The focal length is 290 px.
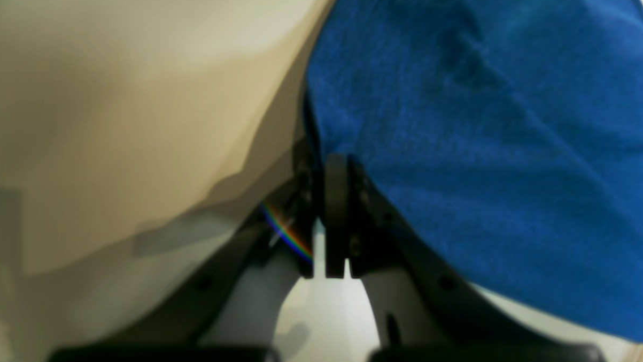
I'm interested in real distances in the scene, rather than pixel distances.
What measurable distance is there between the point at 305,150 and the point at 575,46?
170 millimetres

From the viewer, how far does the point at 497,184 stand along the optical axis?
0.502 ft

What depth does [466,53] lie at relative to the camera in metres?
0.145

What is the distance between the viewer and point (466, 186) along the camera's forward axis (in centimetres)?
14.8

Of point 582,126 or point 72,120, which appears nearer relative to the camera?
point 72,120

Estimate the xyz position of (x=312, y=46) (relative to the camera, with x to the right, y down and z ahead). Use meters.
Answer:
(-0.004, -0.058, 0.126)

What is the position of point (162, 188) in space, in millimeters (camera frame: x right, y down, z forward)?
(-57, 3, 105)

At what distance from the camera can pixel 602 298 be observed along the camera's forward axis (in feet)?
0.597

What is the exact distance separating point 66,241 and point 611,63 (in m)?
0.284

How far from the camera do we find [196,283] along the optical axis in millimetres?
62

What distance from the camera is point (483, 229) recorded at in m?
0.153

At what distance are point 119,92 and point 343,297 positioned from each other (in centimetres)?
11.7

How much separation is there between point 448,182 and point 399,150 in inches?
1.28

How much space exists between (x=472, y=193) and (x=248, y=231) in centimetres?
12.1

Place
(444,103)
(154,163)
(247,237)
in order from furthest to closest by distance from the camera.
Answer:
(444,103) > (154,163) > (247,237)

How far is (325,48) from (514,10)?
11.0cm

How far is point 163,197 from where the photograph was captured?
0.346 feet

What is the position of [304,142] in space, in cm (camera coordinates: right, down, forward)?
(-0.7, -1.6, 12.4)

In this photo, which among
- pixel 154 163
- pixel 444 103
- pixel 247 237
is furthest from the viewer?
pixel 444 103

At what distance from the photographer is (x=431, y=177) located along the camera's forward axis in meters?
0.141

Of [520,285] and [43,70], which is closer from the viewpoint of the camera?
[43,70]

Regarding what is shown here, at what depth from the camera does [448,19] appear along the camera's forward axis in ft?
0.467

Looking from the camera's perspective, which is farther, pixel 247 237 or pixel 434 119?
pixel 434 119
